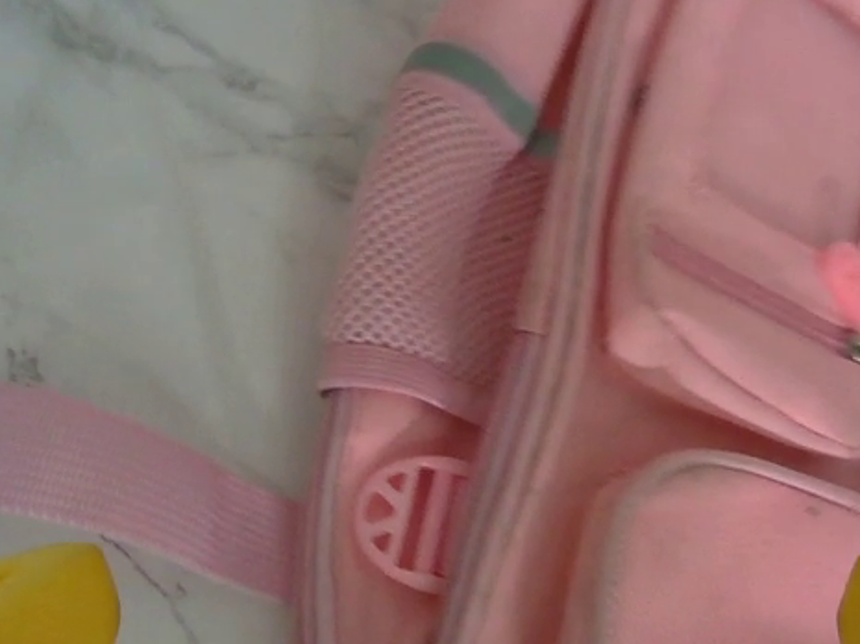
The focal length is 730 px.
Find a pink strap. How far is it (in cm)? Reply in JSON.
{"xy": [67, 467], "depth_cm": 14.9}
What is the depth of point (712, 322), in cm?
19.4
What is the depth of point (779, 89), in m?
0.222
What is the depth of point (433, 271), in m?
0.186
